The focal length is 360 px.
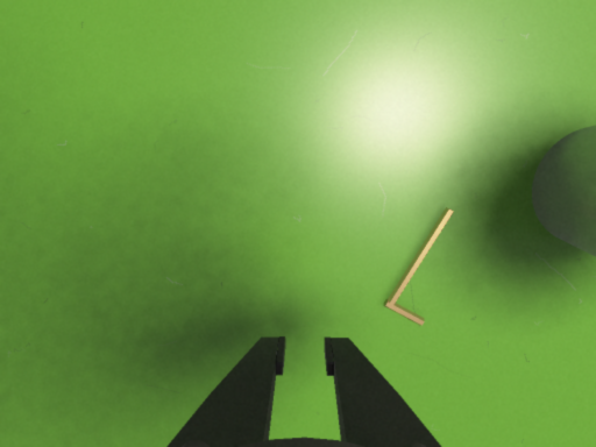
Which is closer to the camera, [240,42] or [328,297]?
[240,42]

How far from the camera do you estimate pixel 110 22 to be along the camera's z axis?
0.158 metres

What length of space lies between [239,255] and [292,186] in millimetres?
42

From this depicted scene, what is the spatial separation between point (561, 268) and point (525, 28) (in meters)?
0.112

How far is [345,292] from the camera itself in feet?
0.589

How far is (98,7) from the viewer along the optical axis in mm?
157

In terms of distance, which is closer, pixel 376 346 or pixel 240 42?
pixel 240 42

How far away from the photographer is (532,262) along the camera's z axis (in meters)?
0.176

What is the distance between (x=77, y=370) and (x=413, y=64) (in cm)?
22.3

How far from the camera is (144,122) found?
0.165 metres

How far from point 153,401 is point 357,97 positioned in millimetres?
184

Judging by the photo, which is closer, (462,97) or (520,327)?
(462,97)

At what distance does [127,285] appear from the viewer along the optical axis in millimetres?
180

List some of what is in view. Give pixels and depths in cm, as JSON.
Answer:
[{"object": "hex key", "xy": [413, 268], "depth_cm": 17.3}]

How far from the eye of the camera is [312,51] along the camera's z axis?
0.523ft

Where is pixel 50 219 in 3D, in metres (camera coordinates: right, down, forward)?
(-0.118, -0.002, 0.174)

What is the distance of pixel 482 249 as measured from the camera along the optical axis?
175mm

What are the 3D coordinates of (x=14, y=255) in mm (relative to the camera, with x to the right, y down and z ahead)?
(-138, 16, 177)
